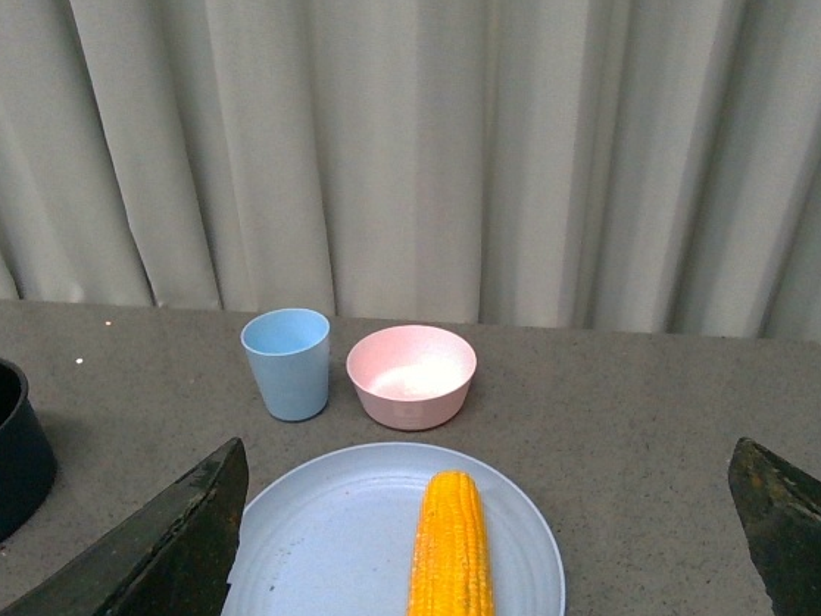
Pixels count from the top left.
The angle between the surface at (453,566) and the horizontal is 2 deg.
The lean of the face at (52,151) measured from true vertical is 5 deg.
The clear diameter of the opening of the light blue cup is 7 cm.
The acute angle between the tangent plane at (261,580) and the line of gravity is 68 deg.
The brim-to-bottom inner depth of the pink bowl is 4 cm.
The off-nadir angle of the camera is 61 deg.
